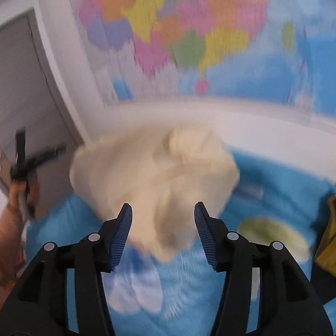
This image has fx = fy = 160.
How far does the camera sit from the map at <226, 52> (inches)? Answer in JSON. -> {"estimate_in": 7.1}
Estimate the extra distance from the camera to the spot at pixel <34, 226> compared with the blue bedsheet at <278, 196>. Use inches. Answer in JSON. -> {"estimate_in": 4.7}
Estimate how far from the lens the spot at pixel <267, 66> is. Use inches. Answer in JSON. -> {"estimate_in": 6.1}
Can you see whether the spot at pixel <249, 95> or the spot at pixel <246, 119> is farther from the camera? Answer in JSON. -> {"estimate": "spot at pixel <246, 119>"}
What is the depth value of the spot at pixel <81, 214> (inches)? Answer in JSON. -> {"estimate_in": 14.1}
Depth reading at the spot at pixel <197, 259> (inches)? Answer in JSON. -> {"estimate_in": 8.1}
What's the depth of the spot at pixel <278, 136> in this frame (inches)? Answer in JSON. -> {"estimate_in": 8.3}
